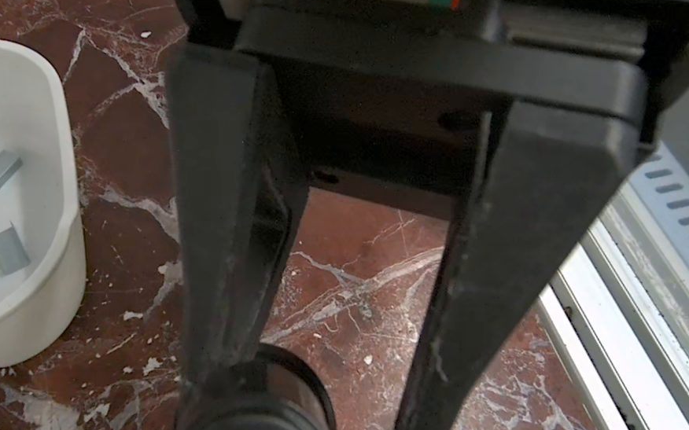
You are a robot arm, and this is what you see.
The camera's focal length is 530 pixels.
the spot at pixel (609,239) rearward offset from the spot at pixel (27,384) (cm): 10.0
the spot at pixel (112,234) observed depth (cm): 28.3
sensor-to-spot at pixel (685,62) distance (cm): 9.9
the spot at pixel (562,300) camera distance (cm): 31.2
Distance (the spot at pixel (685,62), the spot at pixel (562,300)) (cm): 23.2
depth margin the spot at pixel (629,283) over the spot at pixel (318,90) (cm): 21.3
